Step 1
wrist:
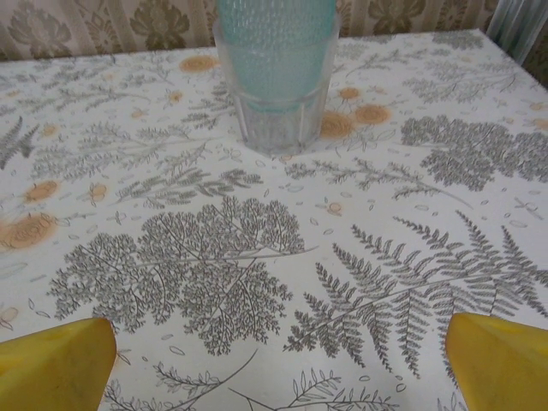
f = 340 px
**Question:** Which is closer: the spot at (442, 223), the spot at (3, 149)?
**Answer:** The spot at (442, 223)

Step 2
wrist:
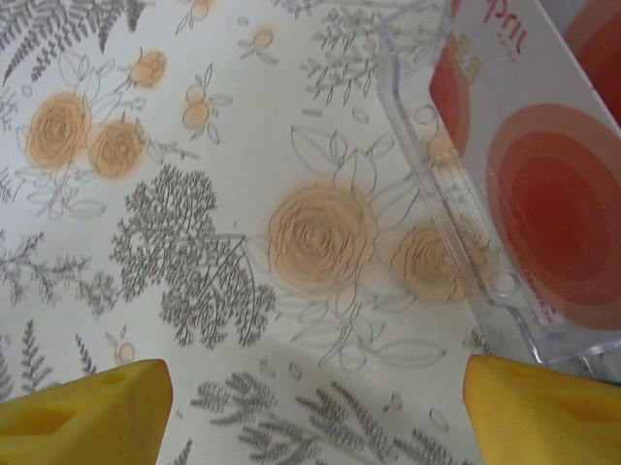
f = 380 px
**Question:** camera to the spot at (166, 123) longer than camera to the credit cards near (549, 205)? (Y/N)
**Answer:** Y

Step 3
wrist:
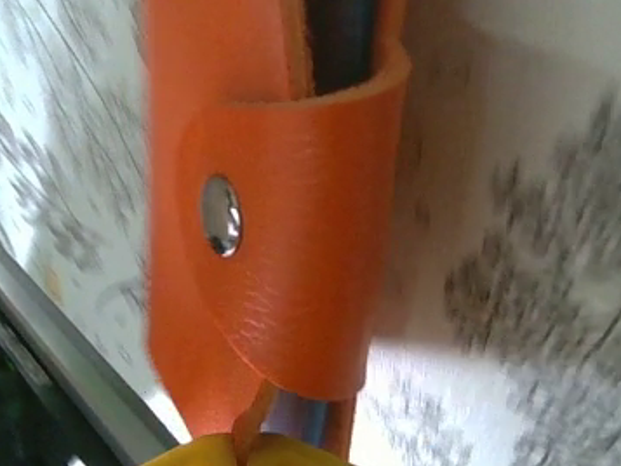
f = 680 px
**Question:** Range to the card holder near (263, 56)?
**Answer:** ~7.7cm

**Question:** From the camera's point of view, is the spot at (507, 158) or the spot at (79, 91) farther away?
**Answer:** The spot at (79, 91)

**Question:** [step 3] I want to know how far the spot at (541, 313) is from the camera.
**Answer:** ~9.2cm

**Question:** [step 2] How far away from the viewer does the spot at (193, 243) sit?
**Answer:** ~15.1cm

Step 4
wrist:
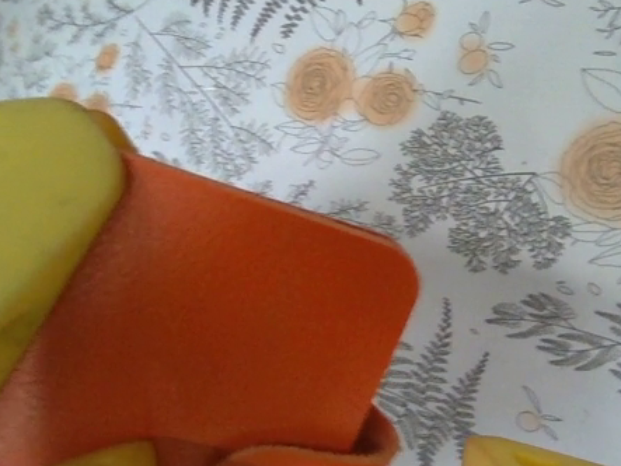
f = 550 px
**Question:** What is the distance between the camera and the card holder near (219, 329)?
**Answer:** ~8.0cm

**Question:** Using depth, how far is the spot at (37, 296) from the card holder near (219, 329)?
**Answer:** ~2.5cm

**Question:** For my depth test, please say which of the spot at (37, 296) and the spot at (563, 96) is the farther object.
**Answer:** The spot at (563, 96)

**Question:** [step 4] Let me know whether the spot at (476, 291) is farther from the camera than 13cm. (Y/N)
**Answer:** Y

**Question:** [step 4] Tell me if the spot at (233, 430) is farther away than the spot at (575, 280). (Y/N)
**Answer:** N

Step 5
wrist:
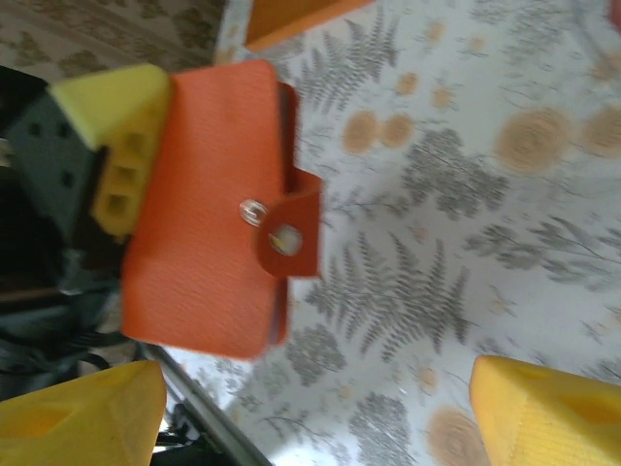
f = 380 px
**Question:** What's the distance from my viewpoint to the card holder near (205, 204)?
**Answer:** ~13.4cm

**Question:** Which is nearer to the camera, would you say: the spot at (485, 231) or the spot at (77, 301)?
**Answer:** The spot at (77, 301)

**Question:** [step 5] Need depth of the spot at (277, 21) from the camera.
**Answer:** ~44.6cm

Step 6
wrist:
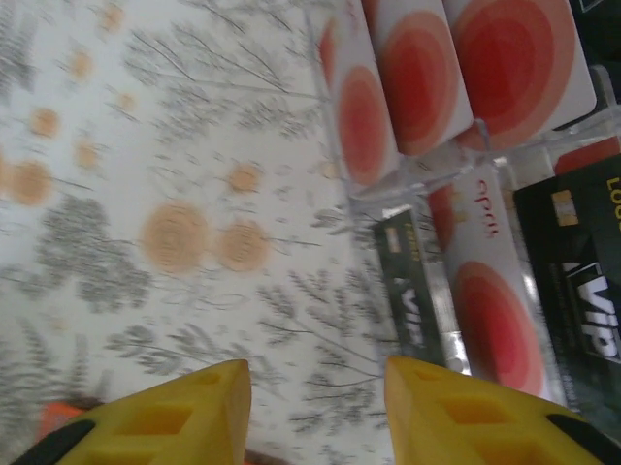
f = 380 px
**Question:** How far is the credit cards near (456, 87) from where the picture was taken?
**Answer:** ~13.0cm

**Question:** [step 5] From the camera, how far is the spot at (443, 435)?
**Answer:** ~24.3cm

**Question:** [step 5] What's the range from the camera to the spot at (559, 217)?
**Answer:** ~21.5cm

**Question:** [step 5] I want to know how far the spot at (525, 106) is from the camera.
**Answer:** ~23.8cm

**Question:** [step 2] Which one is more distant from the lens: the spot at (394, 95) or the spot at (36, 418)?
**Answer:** The spot at (394, 95)

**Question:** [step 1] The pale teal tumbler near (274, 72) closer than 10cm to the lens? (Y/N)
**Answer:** N

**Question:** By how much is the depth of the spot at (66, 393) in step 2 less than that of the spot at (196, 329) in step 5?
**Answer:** 5.7cm

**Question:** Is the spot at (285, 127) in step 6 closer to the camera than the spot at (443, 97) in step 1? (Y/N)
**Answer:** Y

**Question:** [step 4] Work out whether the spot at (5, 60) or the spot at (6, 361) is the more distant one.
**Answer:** The spot at (5, 60)

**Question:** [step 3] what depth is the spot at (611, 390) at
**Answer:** ~8.8cm

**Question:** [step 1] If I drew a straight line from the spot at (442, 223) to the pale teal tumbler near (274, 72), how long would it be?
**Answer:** ~14.5cm

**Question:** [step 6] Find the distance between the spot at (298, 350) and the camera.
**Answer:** ~20.4cm

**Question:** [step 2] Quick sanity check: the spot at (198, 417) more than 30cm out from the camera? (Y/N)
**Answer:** N

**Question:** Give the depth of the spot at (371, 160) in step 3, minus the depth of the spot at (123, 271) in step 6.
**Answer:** -15.2cm

